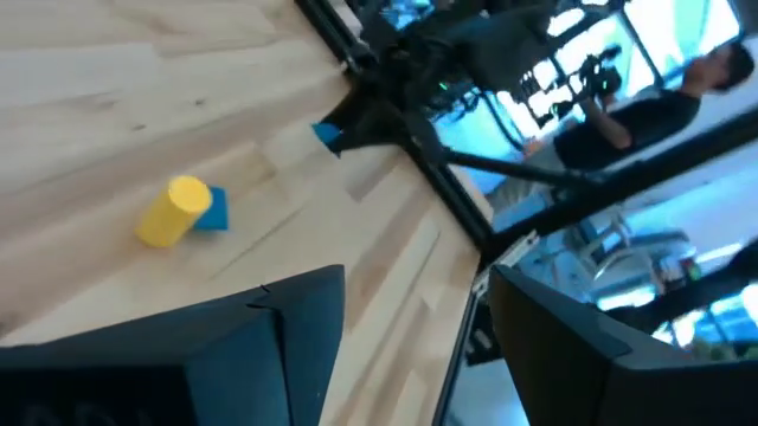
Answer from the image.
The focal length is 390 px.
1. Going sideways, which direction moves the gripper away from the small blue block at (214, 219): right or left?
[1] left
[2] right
[2]
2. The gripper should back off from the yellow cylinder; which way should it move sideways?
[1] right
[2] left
[1]
